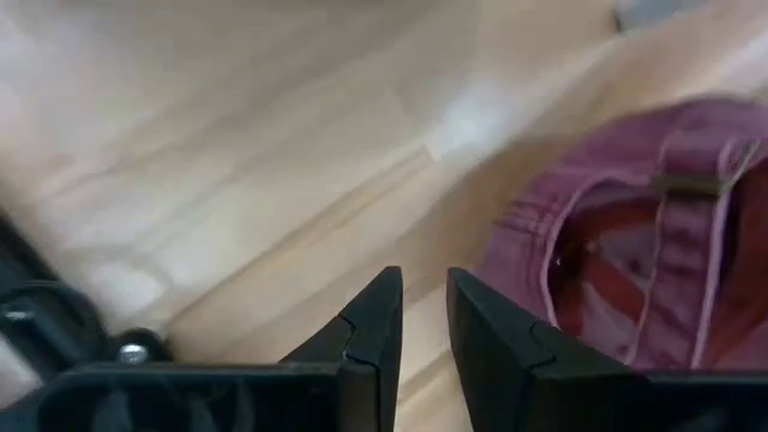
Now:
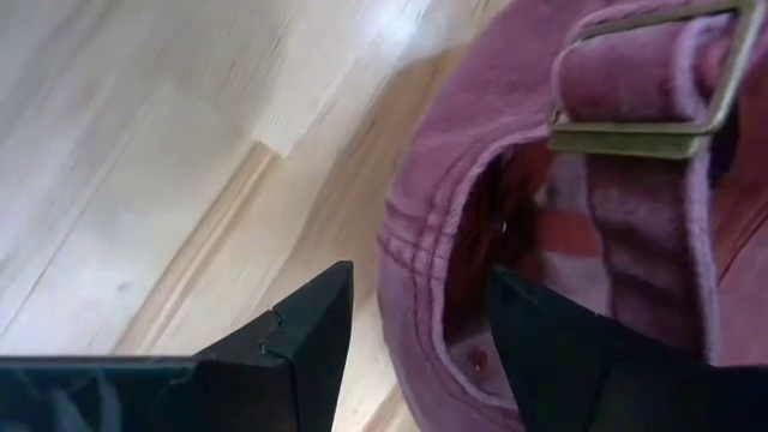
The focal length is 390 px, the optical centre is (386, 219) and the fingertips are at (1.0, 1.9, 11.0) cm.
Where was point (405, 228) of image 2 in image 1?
[531, 212]
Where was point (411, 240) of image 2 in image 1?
[535, 218]
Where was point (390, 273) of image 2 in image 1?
[512, 238]
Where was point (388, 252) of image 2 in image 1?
[511, 227]
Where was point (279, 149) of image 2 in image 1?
[433, 154]
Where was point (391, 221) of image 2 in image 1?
[519, 209]
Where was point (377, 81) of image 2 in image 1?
[499, 143]
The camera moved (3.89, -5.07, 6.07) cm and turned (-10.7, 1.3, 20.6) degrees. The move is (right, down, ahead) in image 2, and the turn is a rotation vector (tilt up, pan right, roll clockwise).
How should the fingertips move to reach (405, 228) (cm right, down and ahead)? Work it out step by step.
In image 1: (531, 212)
Lens distortion: small
Without the rotation = (531, 212) rotated by (10.7, -1.3, -20.6) degrees = (501, 89)
Disparity in y = 89 - 228 = -139 px
Pixels from centre = 89 - 219 = -130 px
Depth = (focal length × move down - pixels from centre × move ahead) / disparity = (390 × (-5.07) - (-130) × 6.07) / (-139) = (-1977.3 - (-789.1)) / (-139) = -1188.2 / (-139) = 8.5 cm
Right of the camera = (x - centre x) × depth / focal length = (405 - 386) × 8.5 / 390 = 0.4 cm
Down from the camera = (y - centre y) × depth / focal length = (228 - 219) × 8.5 / 390 = 0.2 cm
Offset = (right, down, depth) - fingertips = (0.4, 0.2, 8.5) - (1.0, 1.9, 11.0) = (-0.6, -1.7, -2.5) cm
Between the fingers? no
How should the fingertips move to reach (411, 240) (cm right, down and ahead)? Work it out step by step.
In image 1: (535, 218)
Lens distortion: small
Without the rotation = (535, 218) rotated by (10.7, -1.3, -20.6) degrees = (506, 94)
Disparity in y = 94 - 240 = -146 px
Pixels from centre = 94 - 219 = -125 px
Depth = (focal length × move down - pixels from centre × move ahead) / disparity = (390 × (-5.07) - (-125) × 6.07) / (-146) = (-1977.3 - (-758.75)) / (-146) = -1218.55 / (-146) = 8.3 cm
Right of the camera = (x - centre x) × depth / focal length = (411 - 386) × 8.3 / 390 = 0.5 cm
Down from the camera = (y - centre y) × depth / focal length = (240 - 219) × 8.3 / 390 = 0.4 cm
Offset = (right, down, depth) - fingertips = (0.5, 0.4, 8.3) - (1.0, 1.9, 11.0) = (-0.5, -1.5, -2.7) cm
Between the fingers? no
